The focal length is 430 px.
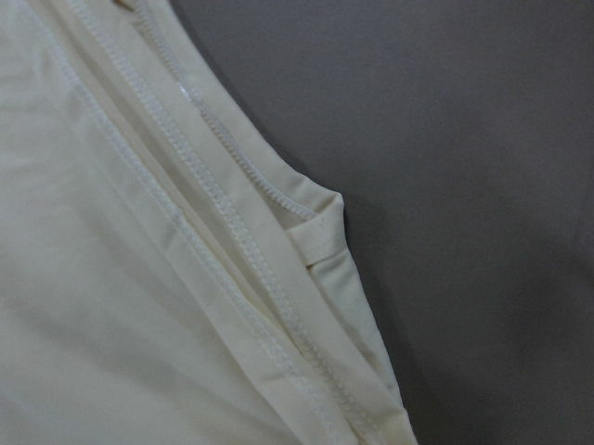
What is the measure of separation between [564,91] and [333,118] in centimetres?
8.9

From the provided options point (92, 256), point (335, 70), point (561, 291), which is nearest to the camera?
point (561, 291)

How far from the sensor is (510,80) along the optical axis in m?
0.168

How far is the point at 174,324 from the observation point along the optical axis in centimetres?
19.5

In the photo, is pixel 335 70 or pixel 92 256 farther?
pixel 92 256

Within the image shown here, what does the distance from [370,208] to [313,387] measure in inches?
3.12

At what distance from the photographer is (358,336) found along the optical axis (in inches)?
7.00

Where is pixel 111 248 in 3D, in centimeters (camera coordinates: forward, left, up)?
(20.4, 8.9, -1.3)

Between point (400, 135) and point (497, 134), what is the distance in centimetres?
3.7

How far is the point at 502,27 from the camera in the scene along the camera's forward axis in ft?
0.557

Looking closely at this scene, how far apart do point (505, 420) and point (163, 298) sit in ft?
0.497

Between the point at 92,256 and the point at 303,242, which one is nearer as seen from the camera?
the point at 303,242

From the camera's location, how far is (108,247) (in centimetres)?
20.5

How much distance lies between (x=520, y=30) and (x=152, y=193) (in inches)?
6.71

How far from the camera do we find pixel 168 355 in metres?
0.195

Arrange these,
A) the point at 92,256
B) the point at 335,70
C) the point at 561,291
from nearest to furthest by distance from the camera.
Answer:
the point at 561,291
the point at 335,70
the point at 92,256

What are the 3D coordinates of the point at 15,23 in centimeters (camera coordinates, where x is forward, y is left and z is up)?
(21.2, 14.1, 9.9)

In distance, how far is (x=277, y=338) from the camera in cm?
18.4

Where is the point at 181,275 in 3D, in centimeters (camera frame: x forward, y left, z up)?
(19.6, 5.3, -2.5)

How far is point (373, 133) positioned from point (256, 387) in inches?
4.70

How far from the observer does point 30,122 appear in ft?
0.702

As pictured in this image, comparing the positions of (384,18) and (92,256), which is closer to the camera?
(384,18)

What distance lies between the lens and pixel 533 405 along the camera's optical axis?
16.5 cm
